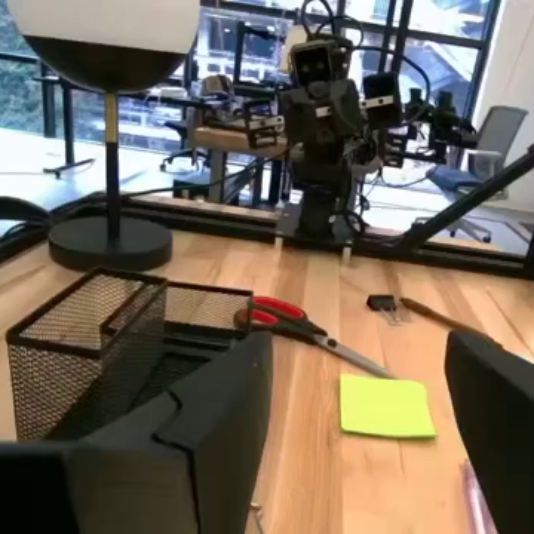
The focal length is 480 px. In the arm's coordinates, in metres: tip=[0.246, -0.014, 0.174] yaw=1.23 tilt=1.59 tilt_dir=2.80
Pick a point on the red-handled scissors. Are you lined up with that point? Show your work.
Red-handled scissors: pixel (278, 318)
Where the gripper would land if it went straight down: below the image
Gap right in the image ≈ -0.029 m
Gap up in the image ≈ 0.384 m
Image right, in the arm's axes = (cos(yaw), sin(yaw)) = (cos(1.23), sin(1.23)) = (0.334, 0.942)
Image up, in the arm's axes = (-sin(yaw), cos(yaw)) = (-0.942, 0.334)
Move = gap right × image right + gap up × image up = -0.029 × (0.334, 0.942) + 0.384 × (-0.942, 0.334) = (-0.371, 0.101) m
New position = tip + move = (0.246, -0.014) + (-0.371, 0.101) = (-0.125, 0.087) m
Length of the move = √((-0.371)² + 0.101²) = 0.385 m
Lined up (within 0.02 m)? 0.385 ≥ 0.02, so no
